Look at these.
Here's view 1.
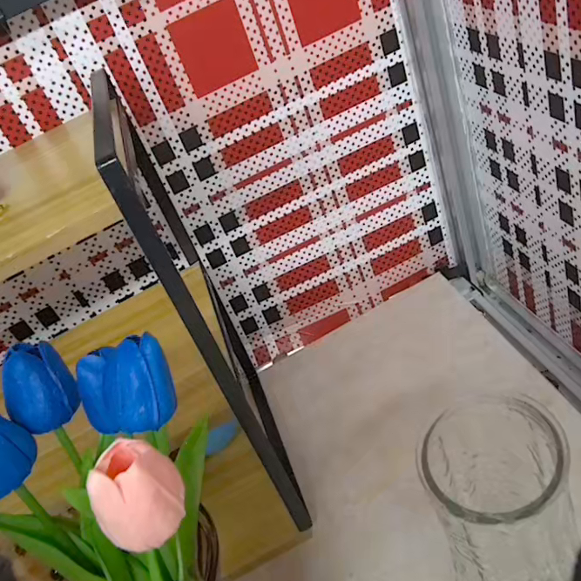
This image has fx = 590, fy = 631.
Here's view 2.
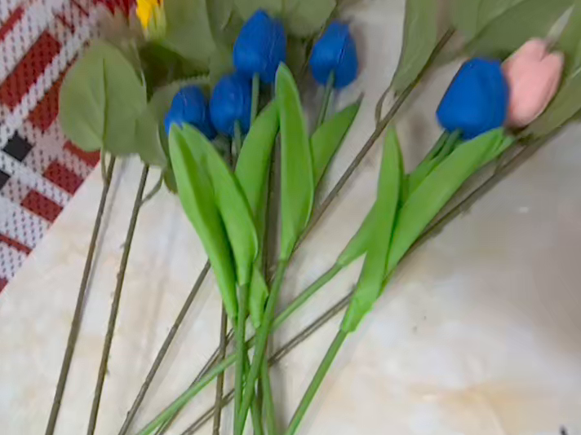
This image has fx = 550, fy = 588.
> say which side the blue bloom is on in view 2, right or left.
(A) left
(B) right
B
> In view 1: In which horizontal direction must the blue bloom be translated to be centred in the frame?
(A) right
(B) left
A
